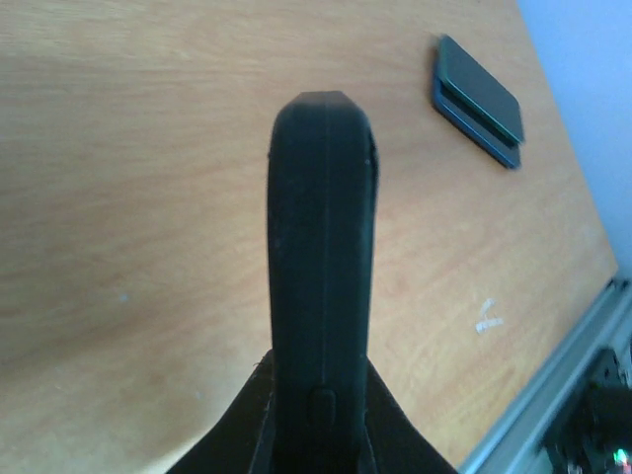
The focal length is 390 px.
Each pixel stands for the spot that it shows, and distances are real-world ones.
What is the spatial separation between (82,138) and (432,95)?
312 mm

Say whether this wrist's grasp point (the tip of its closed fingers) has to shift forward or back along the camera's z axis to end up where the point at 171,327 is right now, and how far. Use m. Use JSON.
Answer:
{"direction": "forward", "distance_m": 0.098}

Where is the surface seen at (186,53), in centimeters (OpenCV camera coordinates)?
(-7.7, -11.0, 23.4)

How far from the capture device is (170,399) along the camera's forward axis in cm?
18.5

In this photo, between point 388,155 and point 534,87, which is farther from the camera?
point 534,87

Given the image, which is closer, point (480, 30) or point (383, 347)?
point (383, 347)

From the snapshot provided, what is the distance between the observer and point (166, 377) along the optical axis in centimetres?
18.7

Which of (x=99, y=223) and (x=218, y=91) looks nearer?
(x=99, y=223)

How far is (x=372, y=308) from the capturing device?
0.27 meters

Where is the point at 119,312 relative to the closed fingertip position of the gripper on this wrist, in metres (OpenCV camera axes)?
(-0.092, 0.003, 0.086)

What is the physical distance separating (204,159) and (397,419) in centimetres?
19.5

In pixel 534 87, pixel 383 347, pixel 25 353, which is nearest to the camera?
pixel 25 353

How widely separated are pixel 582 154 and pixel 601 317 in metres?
0.26

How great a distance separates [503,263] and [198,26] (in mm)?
340

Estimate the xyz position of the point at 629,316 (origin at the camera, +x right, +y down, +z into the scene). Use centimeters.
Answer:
(44.6, 11.6, 53.9)

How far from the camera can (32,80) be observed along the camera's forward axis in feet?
0.60

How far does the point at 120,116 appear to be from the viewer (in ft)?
0.67

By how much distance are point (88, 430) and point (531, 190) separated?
1.595 feet

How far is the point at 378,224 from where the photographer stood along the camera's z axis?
296mm

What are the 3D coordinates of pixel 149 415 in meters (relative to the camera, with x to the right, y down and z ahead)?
(-0.076, 0.084, 0.179)

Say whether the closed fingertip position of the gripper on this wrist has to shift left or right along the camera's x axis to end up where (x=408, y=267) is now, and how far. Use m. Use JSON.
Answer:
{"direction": "right", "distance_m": 0.075}

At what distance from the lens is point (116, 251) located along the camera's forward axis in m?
0.19

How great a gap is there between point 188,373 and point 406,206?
21.0 cm

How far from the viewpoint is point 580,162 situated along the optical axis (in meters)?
0.61

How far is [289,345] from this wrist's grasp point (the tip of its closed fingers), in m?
0.05

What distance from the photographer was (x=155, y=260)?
0.20 m

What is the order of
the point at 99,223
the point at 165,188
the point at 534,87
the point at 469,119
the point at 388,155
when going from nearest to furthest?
the point at 99,223, the point at 165,188, the point at 388,155, the point at 469,119, the point at 534,87
